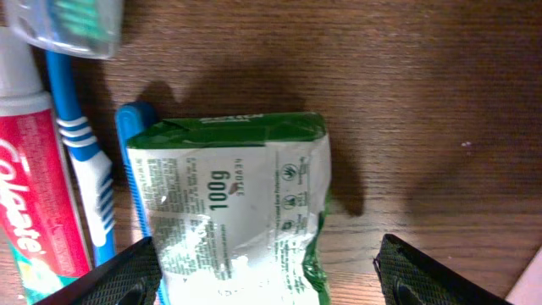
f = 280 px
Please report the left/right offset of the Colgate toothpaste tube at [38, 208] from the gripper. (in inches) Digits only. Use signs: + is right. Answer: -3.2
If the hand keeps moving straight where it points, how far until the fingertips are level with the Colgate toothpaste tube at [38, 208]? (in inches) Digits only. Answer: 0.2
